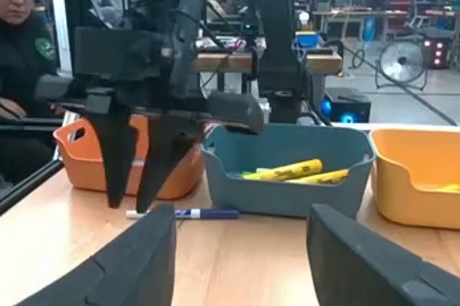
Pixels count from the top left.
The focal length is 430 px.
depth from camera for the blue plastic marker
In mm, please.
Looks like 527mm.
